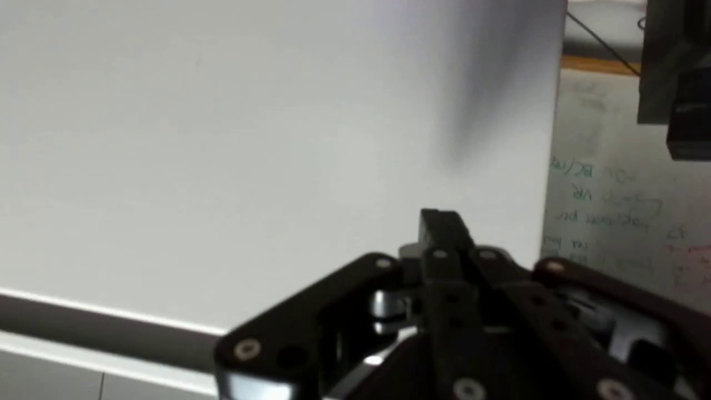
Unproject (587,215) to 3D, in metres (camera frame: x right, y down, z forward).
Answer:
(0.673, 0.042, 1.197)

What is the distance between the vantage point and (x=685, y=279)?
1.19m

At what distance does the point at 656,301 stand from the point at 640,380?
0.04 metres

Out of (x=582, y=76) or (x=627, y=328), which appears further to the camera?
(x=582, y=76)

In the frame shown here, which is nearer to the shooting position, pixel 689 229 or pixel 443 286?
pixel 443 286

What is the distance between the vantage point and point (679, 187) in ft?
3.89

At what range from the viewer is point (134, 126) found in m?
0.28

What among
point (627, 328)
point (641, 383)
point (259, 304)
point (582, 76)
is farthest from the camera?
point (582, 76)

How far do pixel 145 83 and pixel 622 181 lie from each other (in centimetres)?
128.9

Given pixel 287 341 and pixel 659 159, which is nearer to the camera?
pixel 287 341

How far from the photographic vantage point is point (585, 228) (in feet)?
3.94

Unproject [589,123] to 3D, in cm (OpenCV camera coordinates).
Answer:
(66.6, -22.4, 117.6)

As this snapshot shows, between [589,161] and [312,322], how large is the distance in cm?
129.5

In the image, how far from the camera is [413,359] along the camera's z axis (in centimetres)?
8.6

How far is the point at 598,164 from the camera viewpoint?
3.890 ft

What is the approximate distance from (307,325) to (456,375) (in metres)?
0.04

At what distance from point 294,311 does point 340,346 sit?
0.72 inches

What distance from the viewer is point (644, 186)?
1.19 metres

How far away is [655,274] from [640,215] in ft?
0.59

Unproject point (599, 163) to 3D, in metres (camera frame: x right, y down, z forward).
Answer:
(0.700, -0.111, 1.185)

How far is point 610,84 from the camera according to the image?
116.0 centimetres

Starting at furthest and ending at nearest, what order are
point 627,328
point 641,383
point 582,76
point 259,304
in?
point 582,76, point 259,304, point 627,328, point 641,383

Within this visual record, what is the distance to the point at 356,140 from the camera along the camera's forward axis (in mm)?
251
